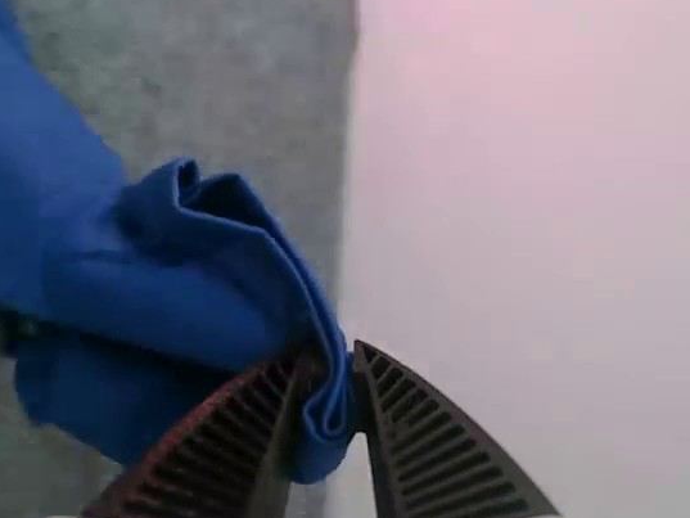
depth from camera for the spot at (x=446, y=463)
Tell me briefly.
The distance between the lens and the spot at (x=446, y=463) is 3.6 inches.
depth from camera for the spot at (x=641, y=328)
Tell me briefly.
The distance between the lens and the spot at (x=641, y=328) is 16.4 inches.
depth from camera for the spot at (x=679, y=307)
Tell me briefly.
The distance between the lens and the spot at (x=679, y=307) is 15.9 inches.
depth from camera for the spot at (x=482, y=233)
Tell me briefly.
The distance between the lens and the spot at (x=482, y=233) is 19.2 inches.
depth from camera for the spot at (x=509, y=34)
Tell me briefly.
The distance between the lens and the spot at (x=509, y=34) is 19.1 inches.
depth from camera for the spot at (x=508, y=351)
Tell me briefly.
The distance between the lens and the spot at (x=508, y=351) is 18.7 inches.
